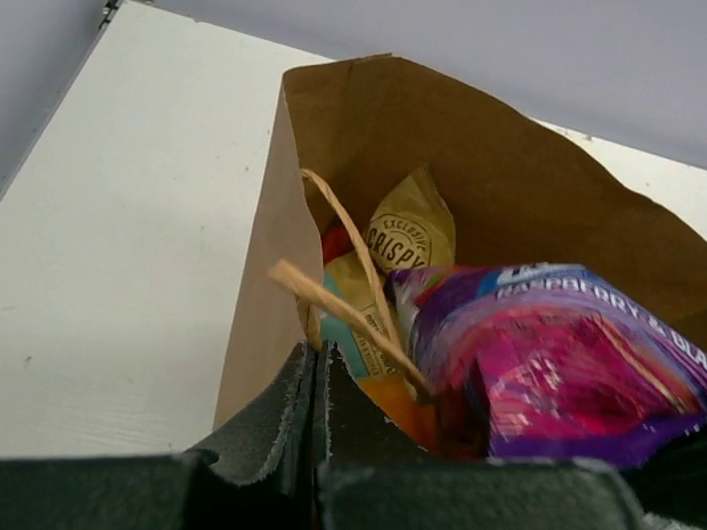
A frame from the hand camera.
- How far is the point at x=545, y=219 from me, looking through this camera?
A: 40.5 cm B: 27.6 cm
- B
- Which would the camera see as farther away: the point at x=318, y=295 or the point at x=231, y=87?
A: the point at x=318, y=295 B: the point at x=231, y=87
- B
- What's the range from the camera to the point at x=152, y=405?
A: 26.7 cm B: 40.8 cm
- B
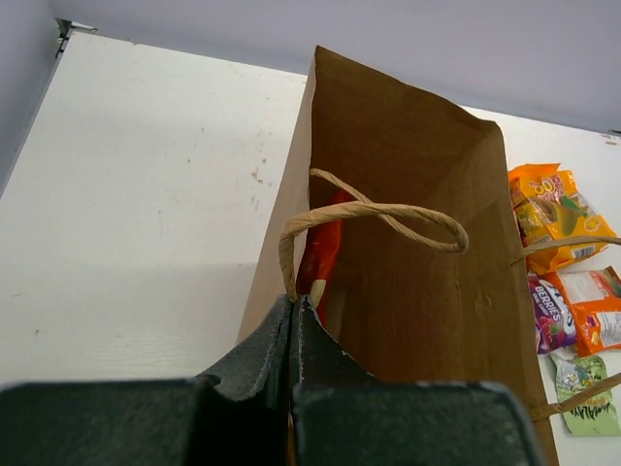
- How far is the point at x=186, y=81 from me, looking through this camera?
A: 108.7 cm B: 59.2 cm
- B
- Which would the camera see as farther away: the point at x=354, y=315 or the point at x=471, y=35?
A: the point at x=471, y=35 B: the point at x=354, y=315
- A
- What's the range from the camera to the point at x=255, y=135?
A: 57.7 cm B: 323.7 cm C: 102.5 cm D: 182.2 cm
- A
